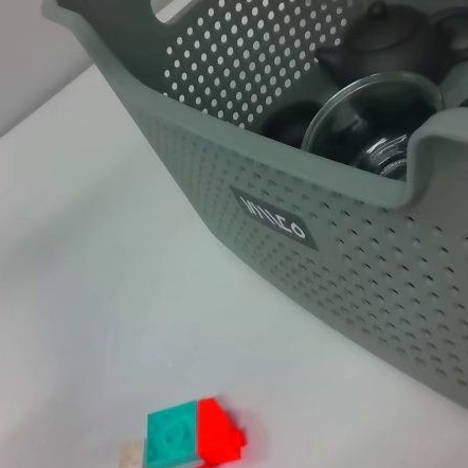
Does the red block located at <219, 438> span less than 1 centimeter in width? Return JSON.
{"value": false}

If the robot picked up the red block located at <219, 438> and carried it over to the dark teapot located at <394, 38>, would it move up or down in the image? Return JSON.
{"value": "up"}

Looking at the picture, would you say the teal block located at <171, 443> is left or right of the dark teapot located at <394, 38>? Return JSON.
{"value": "left"}

